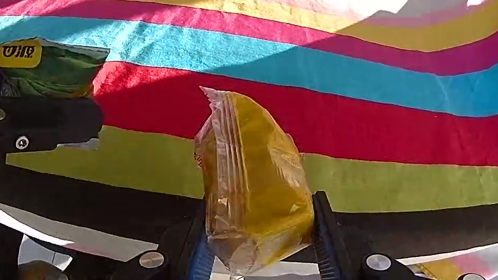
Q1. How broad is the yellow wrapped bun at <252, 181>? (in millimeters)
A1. 38 millimeters

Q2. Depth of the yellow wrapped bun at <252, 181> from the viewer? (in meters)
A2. 0.113 meters

